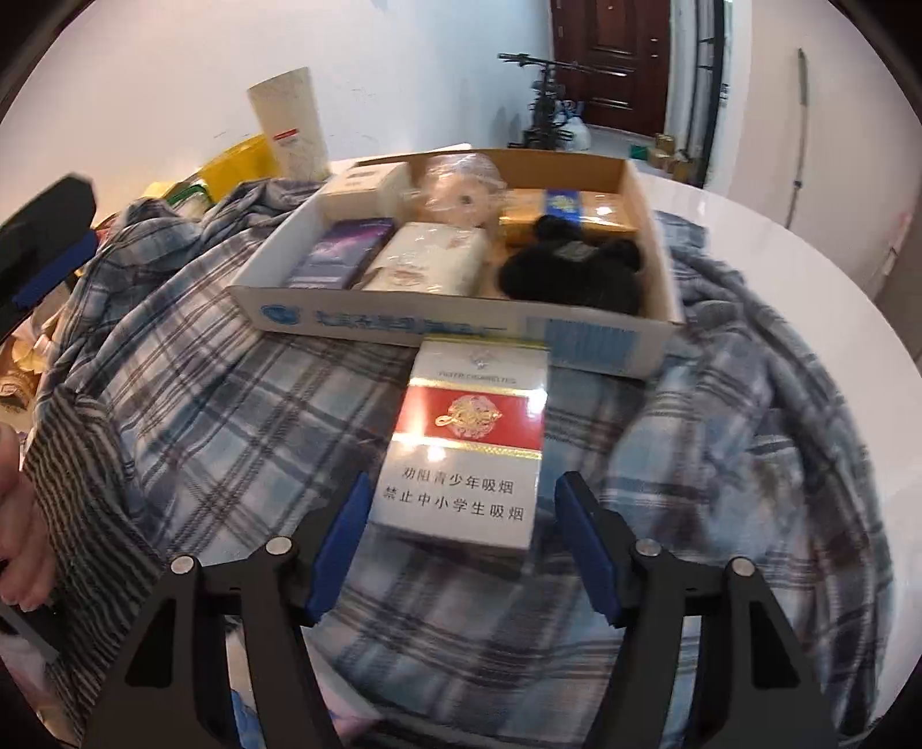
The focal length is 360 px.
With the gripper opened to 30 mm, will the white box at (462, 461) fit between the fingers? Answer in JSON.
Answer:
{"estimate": false}
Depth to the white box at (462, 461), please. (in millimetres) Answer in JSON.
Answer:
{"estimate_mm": 116}
